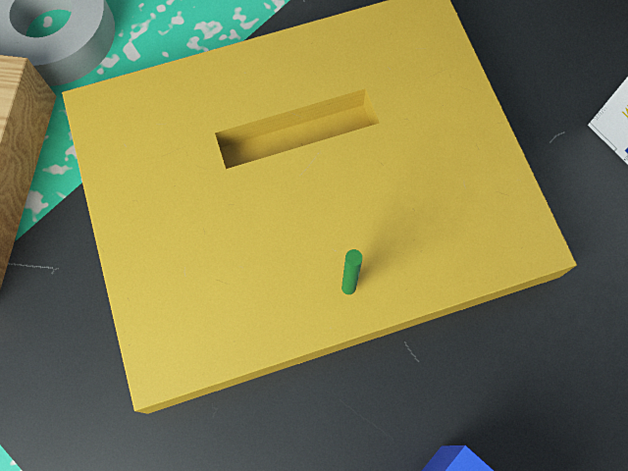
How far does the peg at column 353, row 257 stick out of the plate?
about 1.8 in
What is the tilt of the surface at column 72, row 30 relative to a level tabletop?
about 0°
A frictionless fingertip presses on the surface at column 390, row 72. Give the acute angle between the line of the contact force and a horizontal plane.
about 90°
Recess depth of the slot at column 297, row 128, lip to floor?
about 0.6 in
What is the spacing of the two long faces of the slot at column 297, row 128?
about 0.8 in
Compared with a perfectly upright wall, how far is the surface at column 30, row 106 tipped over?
about 0°
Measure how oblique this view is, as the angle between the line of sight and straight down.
about 18°
